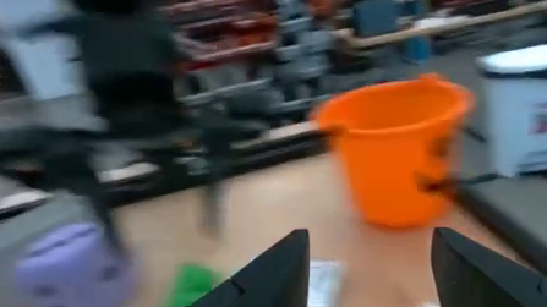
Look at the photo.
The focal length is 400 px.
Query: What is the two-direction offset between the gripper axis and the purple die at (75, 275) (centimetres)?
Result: left: 25.4 centimetres and down: 16.4 centimetres
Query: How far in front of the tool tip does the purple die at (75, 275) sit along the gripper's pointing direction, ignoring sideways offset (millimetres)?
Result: 219 millimetres
